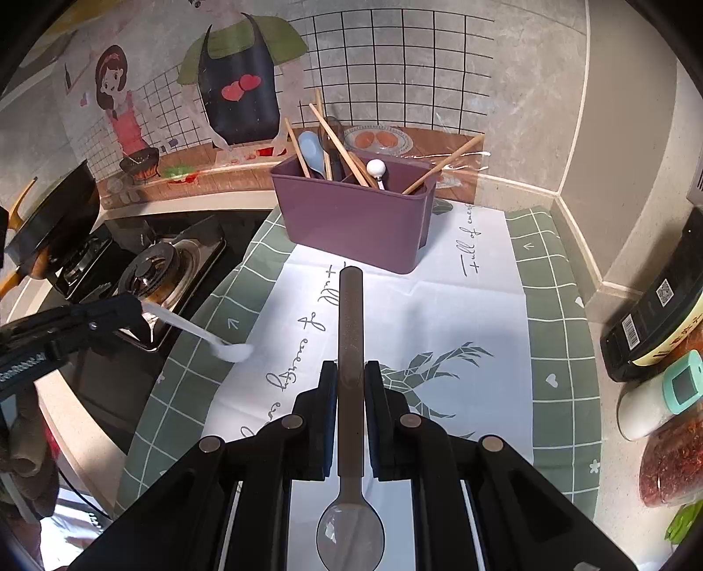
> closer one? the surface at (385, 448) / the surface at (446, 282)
The surface at (385, 448)
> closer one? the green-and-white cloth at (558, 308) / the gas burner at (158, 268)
The green-and-white cloth
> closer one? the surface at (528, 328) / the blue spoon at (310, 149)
The surface at (528, 328)
